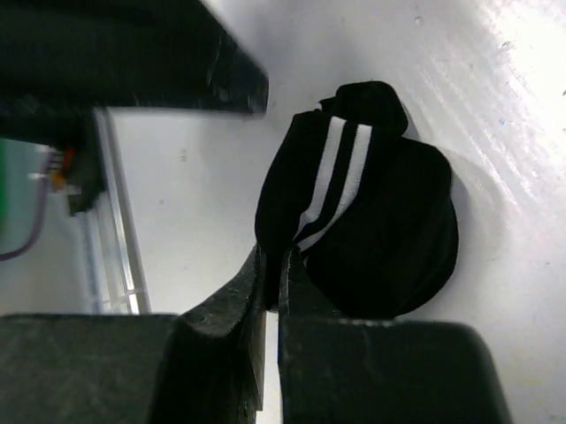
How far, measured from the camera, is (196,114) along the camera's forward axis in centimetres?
22.1

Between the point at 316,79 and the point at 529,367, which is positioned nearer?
the point at 529,367

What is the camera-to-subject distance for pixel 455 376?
0.030 meters

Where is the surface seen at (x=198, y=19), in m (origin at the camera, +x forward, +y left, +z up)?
(0.086, 0.023, 0.048)

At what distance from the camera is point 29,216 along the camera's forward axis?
471 mm

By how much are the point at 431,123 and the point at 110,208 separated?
0.900ft

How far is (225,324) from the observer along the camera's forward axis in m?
0.068

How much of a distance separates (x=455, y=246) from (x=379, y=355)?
0.310 feet

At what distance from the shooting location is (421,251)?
0.112m

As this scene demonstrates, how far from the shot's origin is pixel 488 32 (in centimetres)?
11.0

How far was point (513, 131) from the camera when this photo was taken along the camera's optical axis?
0.104m

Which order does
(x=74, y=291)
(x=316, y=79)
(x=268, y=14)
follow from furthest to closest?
(x=74, y=291) → (x=268, y=14) → (x=316, y=79)

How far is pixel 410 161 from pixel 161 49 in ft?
0.271

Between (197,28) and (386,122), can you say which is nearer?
(197,28)

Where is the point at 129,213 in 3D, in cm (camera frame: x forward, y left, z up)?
(27.8, 12.9, -0.2)

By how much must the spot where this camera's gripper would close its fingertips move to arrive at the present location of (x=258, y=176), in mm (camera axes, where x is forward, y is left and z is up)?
(30, 11, 36)

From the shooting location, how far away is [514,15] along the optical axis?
105 millimetres

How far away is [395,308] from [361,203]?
0.037m

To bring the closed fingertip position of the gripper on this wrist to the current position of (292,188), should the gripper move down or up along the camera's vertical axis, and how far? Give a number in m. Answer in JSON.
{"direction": "up", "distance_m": 0.026}

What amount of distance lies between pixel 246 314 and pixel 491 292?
78mm

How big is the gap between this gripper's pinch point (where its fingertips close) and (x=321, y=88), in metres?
0.075

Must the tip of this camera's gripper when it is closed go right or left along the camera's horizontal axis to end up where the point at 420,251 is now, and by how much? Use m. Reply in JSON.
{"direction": "right", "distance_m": 0.047}

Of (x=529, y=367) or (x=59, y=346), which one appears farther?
(x=529, y=367)

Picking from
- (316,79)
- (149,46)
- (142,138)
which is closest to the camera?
(149,46)

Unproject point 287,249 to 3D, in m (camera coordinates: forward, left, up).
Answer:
(0.131, 0.001, -0.015)

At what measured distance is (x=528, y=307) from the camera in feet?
0.330

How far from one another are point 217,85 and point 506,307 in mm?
106
